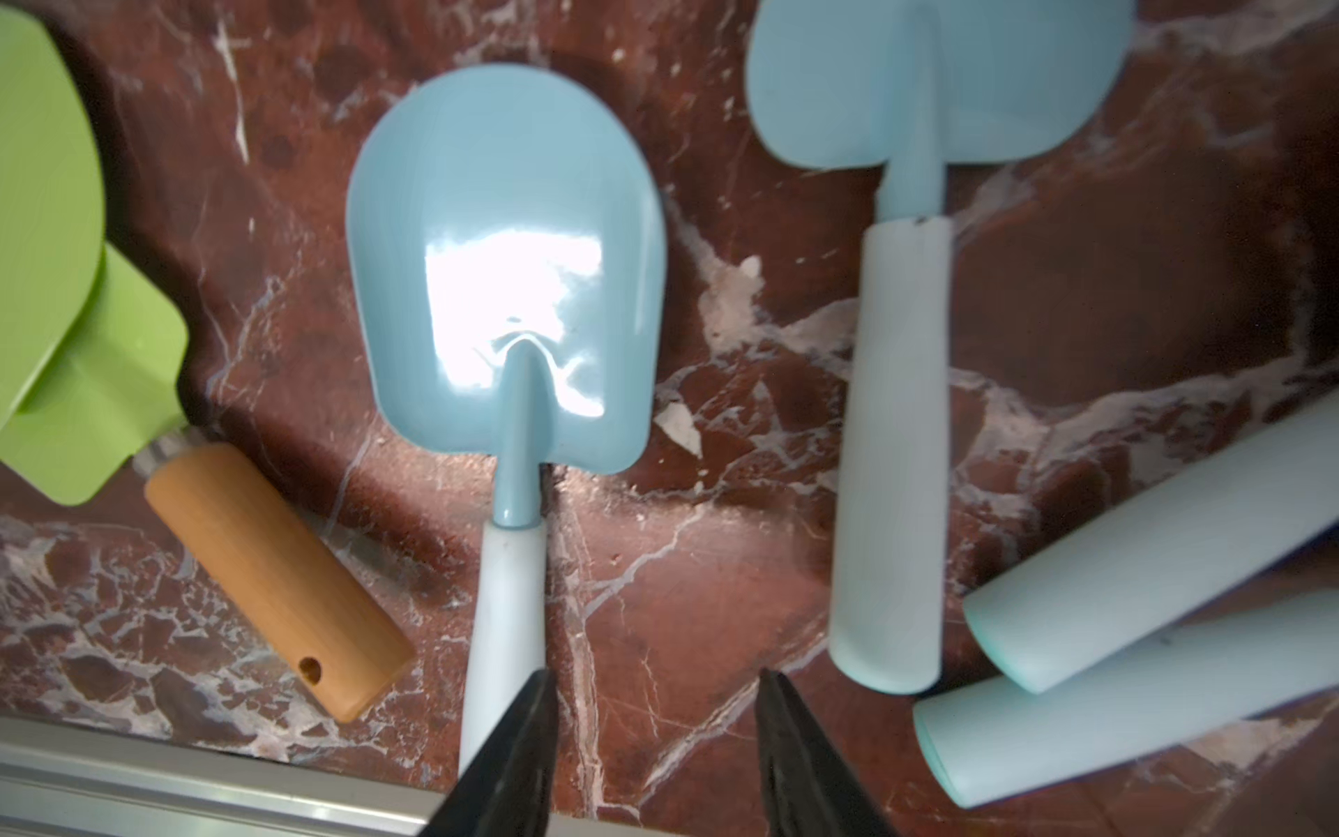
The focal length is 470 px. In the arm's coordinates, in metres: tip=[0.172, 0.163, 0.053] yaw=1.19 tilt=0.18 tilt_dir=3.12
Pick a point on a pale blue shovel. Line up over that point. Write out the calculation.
Pale blue shovel: at (517, 427)
Going straight down, the gripper lands at: (670, 548)
Error right in the picture ≈ -0.040 m
Error up in the picture ≈ 0.039 m
Picture right, in the arm's axes = (cos(yaw), sin(yaw)) = (cos(1.19), sin(1.19)) = (0.372, 0.928)
Picture up, in the arm's axes = (-sin(yaw), cos(yaw)) = (-0.928, 0.372)
Move = error right · picture right + error up · picture up = -0.040 · (0.372, 0.928) + 0.039 · (-0.928, 0.372) = (-0.051, -0.023) m
Target = tip + move = (0.172, 0.163) + (-0.051, -0.023) = (0.121, 0.140) m
Length of the move = √((-0.051)² + (-0.023)²) = 0.056 m
Lined up before moving (within 0.02 m)? 0.056 ≥ 0.02, so no
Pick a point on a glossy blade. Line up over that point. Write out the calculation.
Glossy blade: at (499, 238)
Going straight down, the gripper lands at: (670, 548)
Error right in the picture ≈ -0.040 m
Error up in the picture ≈ 0.082 m
Picture right, in the arm's axes = (cos(yaw), sin(yaw)) = (cos(1.19), sin(1.19)) = (0.372, 0.928)
Picture up, in the arm's axes = (-sin(yaw), cos(yaw)) = (-0.928, 0.372)
Move = error right · picture right + error up · picture up = -0.040 · (0.372, 0.928) + 0.082 · (-0.928, 0.372) = (-0.091, -0.007) m
Target = tip + move = (0.172, 0.163) + (-0.091, -0.007) = (0.081, 0.156) m
Length of the move = √((-0.091)² + (-0.007)²) = 0.091 m
Lined up before moving (within 0.02 m)? 0.091 ≥ 0.02, so no
